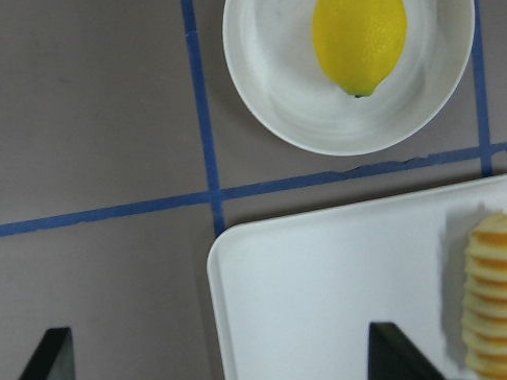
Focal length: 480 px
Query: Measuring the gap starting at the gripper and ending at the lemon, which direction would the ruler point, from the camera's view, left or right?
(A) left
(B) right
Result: B
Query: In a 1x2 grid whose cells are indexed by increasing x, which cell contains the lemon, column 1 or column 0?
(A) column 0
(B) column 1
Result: B
